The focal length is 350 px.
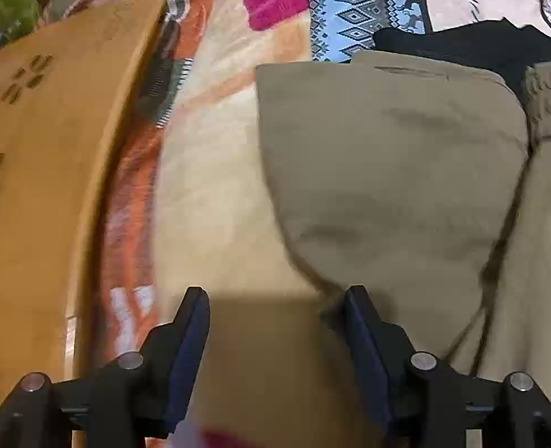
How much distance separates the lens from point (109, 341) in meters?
0.212

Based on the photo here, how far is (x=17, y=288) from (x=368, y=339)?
236 millimetres

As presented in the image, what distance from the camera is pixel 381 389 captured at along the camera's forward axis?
74 millimetres

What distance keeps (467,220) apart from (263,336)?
92 mm

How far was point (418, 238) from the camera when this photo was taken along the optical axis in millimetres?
121

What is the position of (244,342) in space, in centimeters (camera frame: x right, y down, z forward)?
(-1.2, 4.7, 13.2)

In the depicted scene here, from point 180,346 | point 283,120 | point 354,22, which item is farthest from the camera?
point 354,22

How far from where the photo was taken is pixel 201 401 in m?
0.130

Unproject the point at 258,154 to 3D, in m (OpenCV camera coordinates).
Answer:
(-0.009, -0.036, 0.174)

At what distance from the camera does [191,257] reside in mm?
151

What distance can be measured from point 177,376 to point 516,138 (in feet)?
0.528

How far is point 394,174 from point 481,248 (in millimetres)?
46

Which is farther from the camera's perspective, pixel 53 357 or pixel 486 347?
pixel 53 357

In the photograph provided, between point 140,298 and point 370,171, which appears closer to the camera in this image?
point 370,171

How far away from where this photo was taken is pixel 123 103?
0.246 m

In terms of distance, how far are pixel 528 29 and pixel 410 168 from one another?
21.9 centimetres

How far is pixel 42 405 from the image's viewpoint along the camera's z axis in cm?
5.7

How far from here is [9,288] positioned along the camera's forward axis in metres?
0.194

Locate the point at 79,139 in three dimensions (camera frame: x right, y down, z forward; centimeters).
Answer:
(-15.5, -6.5, 23.4)

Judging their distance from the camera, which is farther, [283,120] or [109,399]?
[283,120]

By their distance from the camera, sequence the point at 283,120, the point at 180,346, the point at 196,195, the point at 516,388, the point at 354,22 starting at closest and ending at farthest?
the point at 516,388 → the point at 180,346 → the point at 283,120 → the point at 196,195 → the point at 354,22

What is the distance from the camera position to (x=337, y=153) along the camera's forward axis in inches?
5.10

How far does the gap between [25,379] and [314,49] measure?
21.4 cm
